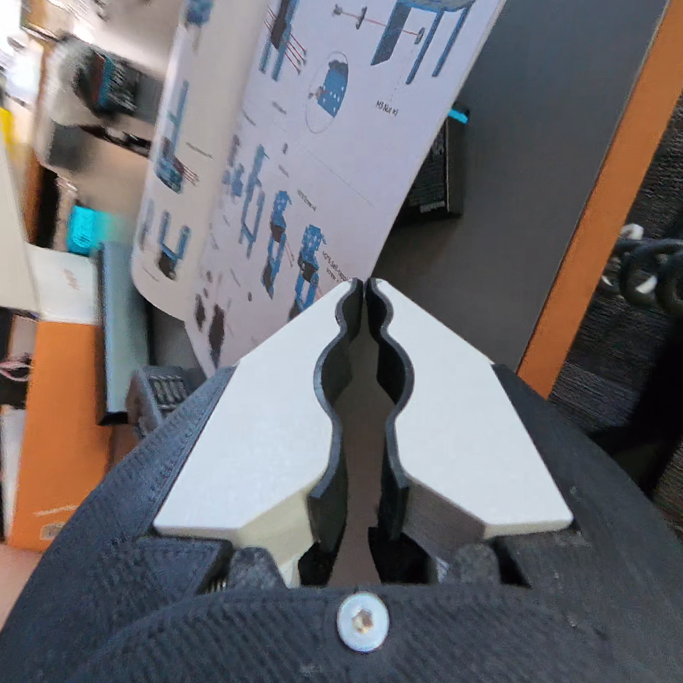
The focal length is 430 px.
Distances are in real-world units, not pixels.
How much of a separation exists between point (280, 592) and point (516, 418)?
0.166 ft

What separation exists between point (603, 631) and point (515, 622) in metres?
0.01

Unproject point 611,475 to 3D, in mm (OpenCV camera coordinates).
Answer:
(45, 22, 70)

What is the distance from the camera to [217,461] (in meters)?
0.08

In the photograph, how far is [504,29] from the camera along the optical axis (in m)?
0.14

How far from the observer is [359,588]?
2.17 inches

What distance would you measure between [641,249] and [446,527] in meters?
0.26

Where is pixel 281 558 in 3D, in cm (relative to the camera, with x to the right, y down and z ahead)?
(-0.9, 3.5, 7.3)

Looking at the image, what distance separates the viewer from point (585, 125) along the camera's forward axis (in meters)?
0.12

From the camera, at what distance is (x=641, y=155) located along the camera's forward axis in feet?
0.42

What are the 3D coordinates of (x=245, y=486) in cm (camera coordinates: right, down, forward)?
(-1.5, 2.3, 7.3)

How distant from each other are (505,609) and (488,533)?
0.01m

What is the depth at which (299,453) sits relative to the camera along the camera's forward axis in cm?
7.7

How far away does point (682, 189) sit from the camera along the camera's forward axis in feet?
2.15

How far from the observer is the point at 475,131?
15.3cm

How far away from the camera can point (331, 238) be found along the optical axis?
0.19 meters
